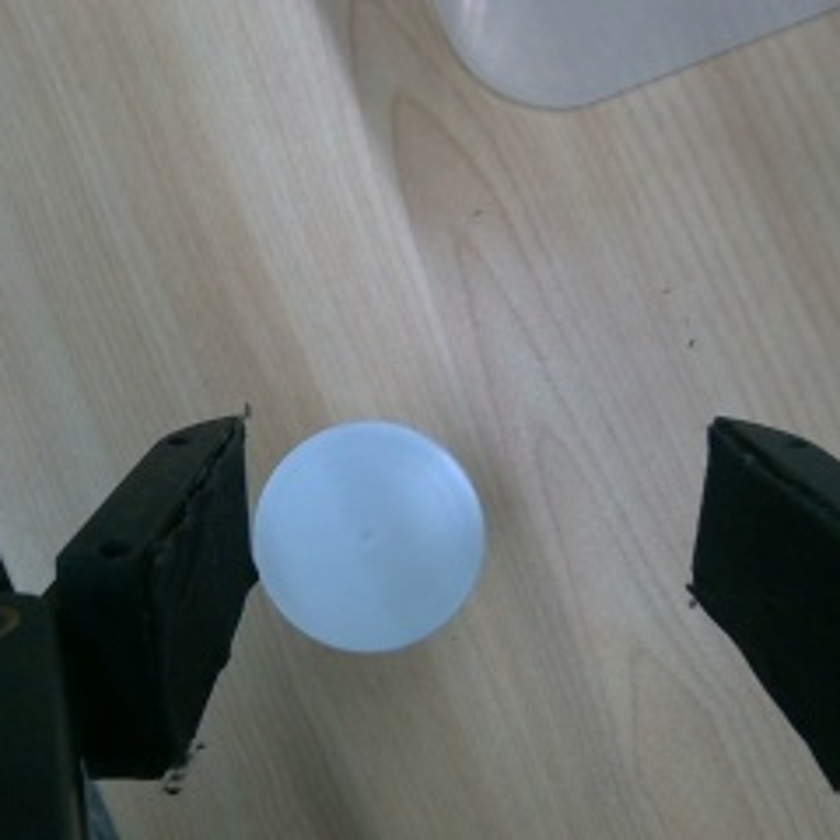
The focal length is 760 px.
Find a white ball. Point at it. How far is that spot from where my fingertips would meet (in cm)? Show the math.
Where the fingertips would meet: pixel (468, 463), depth ≈ 11.2 cm
White ball: pixel (369, 526), depth ≈ 13.1 cm
Ahead = object depth - fingertip depth = 13.1 - 11.2 = 1.9 cm
Right of the fingertips ≈ -1.5 cm
Down from the fingertips ≈ 1.2 cm
Straight-line distance = √(ahead² + right² + down²) = √(1.9² + (-1.5)² + 1.2²) = 2.7 cm
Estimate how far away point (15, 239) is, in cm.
18.5
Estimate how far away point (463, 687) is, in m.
0.184
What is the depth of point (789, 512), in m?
0.080
